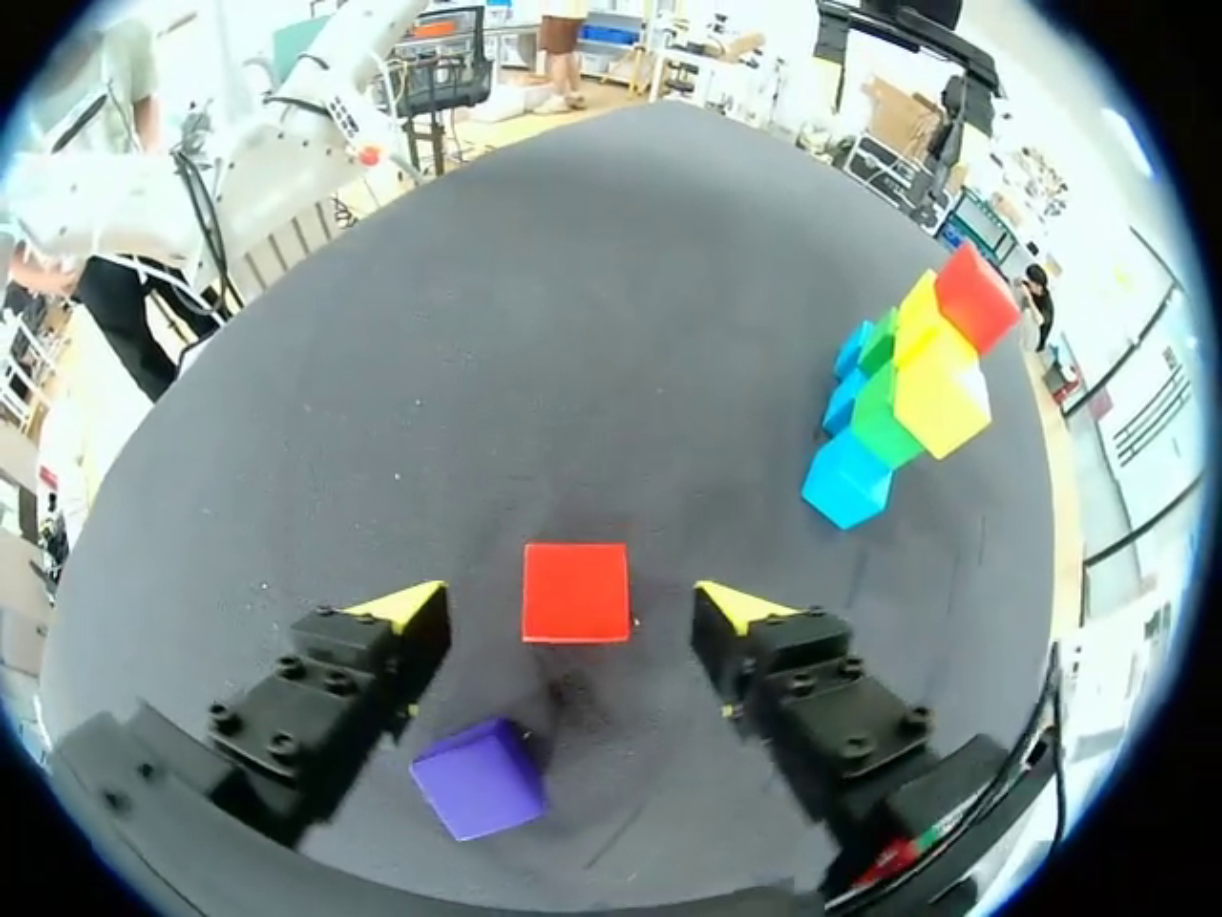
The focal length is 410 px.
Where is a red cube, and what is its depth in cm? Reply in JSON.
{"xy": [575, 583], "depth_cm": 11.3}
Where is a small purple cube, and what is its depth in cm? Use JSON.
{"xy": [478, 778], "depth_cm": 8.1}
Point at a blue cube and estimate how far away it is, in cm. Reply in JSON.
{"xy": [846, 486], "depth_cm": 14.3}
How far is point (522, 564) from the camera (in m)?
0.14
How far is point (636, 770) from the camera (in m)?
0.11
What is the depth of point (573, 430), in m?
0.17
